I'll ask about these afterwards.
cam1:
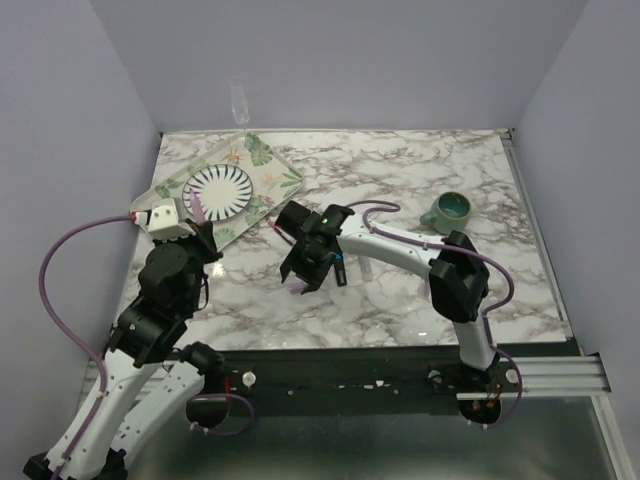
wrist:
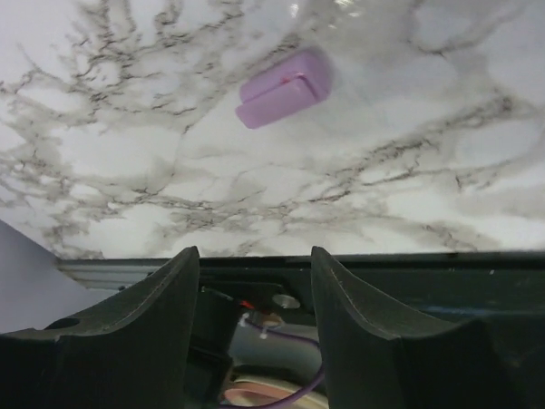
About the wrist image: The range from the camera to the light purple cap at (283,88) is 16 centimeters.
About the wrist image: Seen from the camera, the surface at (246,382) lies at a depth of 54 centimeters.
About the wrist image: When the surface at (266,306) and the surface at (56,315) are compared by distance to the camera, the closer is the surface at (266,306).
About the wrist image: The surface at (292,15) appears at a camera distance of 15 centimeters.
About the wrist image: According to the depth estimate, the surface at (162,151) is 24 centimeters from the camera.
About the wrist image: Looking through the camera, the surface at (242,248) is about 32 centimeters away.
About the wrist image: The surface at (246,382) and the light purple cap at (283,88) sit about 50 centimeters from each other.
